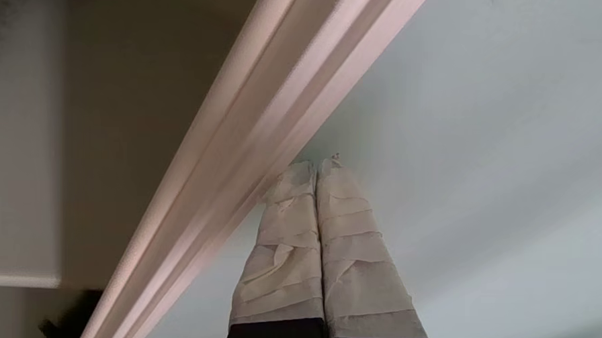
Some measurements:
Operator: Depth estimate for the surface at column 87, row 149, please.
Robot: 43.3 cm.
Operator: How far would I have to move to get from the surface at column 13, row 176 to the surface at column 87, row 149 in a straight line?
Robot: 7.5 cm.
Operator: So how far away from us is the surface at column 80, row 167 in this picture?
Robot: 41.7 cm.
Operator: How far is the surface at column 88, row 220 from where the picture was taken?
Robot: 39.2 cm.
